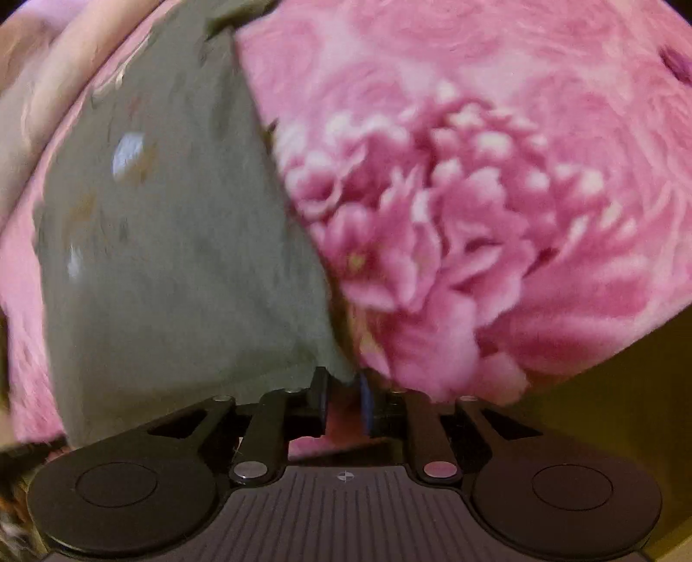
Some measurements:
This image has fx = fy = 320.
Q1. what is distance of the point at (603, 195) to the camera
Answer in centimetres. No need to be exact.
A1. Maybe 11 centimetres.

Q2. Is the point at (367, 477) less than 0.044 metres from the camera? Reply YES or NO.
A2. NO

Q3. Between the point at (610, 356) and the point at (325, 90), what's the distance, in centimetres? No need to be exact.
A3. Close to 22 centimetres.

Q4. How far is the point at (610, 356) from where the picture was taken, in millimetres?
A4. Somewhere near 104 millimetres.

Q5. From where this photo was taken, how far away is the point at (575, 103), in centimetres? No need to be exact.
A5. Roughly 11 centimetres.

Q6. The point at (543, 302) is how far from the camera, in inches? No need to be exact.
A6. Roughly 5 inches from the viewpoint.

